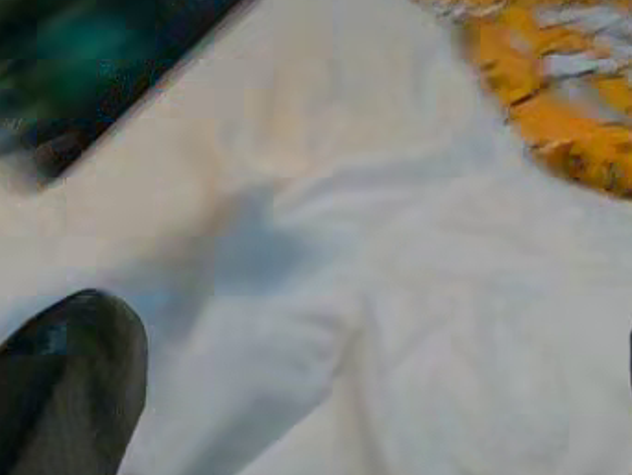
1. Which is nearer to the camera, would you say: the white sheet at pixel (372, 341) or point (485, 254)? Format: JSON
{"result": "white sheet at pixel (372, 341)"}
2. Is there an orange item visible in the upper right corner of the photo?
Yes, there is.
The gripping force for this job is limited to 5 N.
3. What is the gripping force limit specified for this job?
5 N
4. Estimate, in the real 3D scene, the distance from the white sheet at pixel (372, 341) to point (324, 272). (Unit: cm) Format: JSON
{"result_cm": 6.1}
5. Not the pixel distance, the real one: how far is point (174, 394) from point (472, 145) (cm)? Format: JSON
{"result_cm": 38.4}
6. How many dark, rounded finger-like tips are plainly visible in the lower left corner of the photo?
One
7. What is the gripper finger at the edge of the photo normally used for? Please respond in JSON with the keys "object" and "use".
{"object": "gripper finger", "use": "grasping and holding items"}
